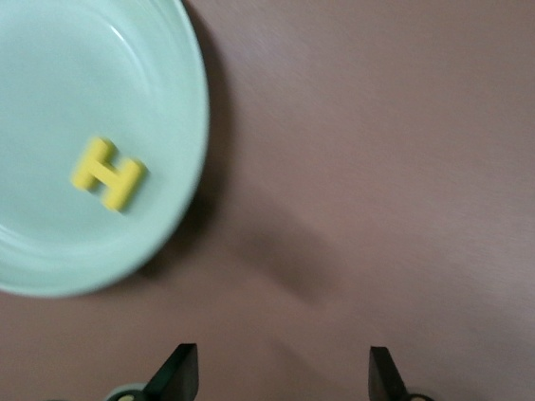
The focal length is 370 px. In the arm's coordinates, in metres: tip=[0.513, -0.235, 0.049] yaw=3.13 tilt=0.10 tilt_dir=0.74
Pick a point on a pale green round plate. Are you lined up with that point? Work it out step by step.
Pale green round plate: at (104, 68)
Going straight down, the gripper lands at: (296, 321)
Gap right in the image ≈ -0.101 m
Gap up in the image ≈ 0.146 m
Image right, in the arm's axes = (cos(yaw), sin(yaw)) = (cos(3.13), sin(3.13)) = (-1.000, 0.012)
Image up, in the arm's axes = (-sin(yaw), cos(yaw)) = (-0.012, -1.000)
Move = gap right × image right + gap up × image up = -0.101 × (-1.000, 0.012) + 0.146 × (-0.012, -1.000) = (0.099, -0.147) m
Target = tip + move = (0.513, -0.235) + (0.099, -0.147) = (0.612, -0.382) m
Distance to move = √(0.099² + (-0.147)²) = 0.177 m
Lined up (within 0.02 m)? 0.177 ≥ 0.02, so no
